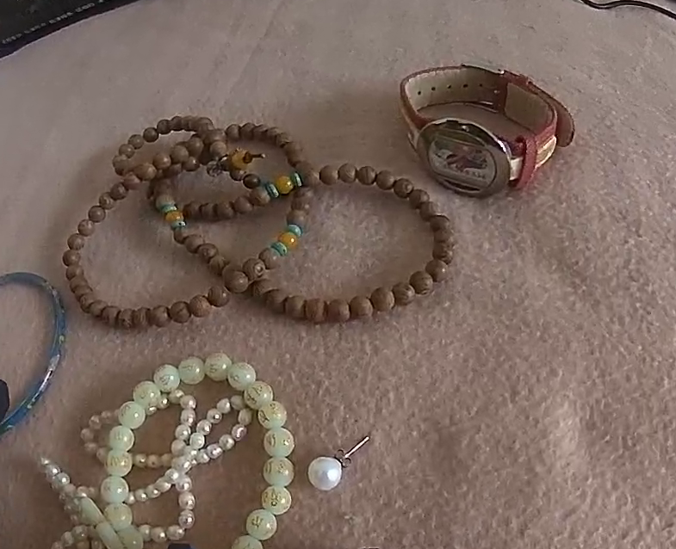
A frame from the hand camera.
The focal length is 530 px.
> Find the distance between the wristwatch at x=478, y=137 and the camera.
I'd say 165 mm.
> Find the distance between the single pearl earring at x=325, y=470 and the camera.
I'd say 124 mm.
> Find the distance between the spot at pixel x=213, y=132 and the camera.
I'd say 188 mm.
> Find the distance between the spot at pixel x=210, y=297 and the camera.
I'd say 154 mm.
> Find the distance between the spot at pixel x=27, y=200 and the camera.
I'd say 213 mm.
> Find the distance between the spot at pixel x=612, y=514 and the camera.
I'd say 113 mm.
